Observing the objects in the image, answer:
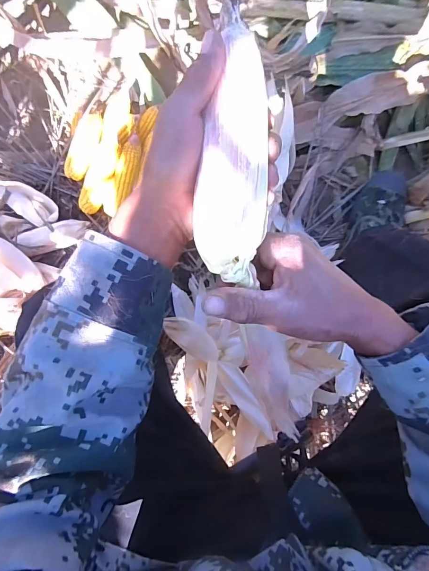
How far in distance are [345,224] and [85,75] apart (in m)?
0.711

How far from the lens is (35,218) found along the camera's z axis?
0.828 meters

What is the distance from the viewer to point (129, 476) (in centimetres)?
30.6

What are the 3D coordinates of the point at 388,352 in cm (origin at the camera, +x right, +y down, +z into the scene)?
(13.4, 5.3, 27.4)

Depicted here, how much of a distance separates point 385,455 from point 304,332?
0.739 ft

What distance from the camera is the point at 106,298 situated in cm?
26.2

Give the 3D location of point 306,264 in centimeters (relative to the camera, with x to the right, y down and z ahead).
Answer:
(7.1, -1.5, 27.6)

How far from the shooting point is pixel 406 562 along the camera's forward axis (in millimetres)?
256

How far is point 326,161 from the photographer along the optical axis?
74.7cm

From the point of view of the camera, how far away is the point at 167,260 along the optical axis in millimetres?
292

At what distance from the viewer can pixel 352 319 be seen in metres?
0.278

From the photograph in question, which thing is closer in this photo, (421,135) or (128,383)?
(128,383)

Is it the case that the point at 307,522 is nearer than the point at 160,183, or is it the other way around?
the point at 160,183

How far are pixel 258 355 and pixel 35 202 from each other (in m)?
0.724

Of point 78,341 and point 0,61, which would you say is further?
point 0,61

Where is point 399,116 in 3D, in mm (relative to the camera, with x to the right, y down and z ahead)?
(393, -359, 784)

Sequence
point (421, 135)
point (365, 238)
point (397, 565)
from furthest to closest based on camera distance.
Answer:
point (421, 135) > point (365, 238) > point (397, 565)

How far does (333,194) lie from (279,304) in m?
0.646

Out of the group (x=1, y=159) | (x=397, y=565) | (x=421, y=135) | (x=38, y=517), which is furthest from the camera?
(x=1, y=159)

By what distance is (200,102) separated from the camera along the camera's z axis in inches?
10.21

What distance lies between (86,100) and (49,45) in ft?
0.416

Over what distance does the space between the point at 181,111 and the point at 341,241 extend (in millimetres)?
617

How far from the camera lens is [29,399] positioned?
252 millimetres
